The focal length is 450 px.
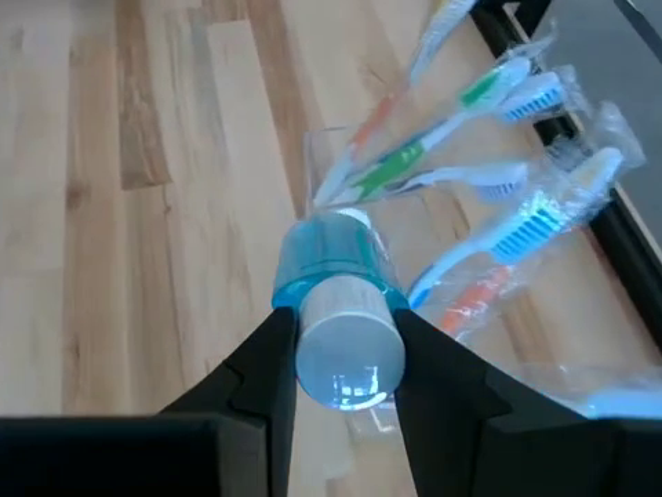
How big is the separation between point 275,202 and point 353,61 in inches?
6.90

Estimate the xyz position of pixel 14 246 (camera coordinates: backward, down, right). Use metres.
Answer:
(-0.315, -0.002, -0.235)

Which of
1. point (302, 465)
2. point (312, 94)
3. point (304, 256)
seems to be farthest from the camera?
point (312, 94)

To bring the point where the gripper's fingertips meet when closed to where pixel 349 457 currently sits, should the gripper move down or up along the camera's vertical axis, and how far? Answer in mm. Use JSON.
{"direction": "down", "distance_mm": 110}

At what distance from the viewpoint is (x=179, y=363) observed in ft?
0.955

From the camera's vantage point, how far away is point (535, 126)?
1.359 feet

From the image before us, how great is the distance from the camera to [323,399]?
0.295 ft

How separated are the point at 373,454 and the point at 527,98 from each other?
218 mm

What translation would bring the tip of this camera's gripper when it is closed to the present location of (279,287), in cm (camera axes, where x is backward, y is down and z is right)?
(-0.3, -0.9, -1.6)

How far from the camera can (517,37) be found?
17.38 inches

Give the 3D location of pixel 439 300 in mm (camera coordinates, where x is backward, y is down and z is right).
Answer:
(-230, 26, 54)

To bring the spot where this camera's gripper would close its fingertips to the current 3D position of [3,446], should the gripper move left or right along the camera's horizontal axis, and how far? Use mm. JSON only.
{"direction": "left", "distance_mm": 29}

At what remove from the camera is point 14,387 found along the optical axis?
0.897ft

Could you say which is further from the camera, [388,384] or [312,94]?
[312,94]

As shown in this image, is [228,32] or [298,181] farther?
[228,32]

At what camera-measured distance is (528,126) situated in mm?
414

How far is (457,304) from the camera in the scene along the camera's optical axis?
23.2 cm

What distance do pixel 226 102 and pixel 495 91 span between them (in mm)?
268

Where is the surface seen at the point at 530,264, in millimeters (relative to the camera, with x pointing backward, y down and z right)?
(-351, 12, 151)

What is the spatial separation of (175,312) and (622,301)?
1.069ft

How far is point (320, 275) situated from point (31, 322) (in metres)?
0.278

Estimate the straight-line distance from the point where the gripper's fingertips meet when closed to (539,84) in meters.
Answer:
0.163

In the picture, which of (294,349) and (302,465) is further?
(302,465)

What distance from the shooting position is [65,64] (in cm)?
39.8

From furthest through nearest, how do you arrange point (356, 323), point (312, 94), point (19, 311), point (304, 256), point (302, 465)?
point (312, 94), point (19, 311), point (302, 465), point (304, 256), point (356, 323)

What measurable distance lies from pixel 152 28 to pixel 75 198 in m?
0.200

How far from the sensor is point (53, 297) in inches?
11.86
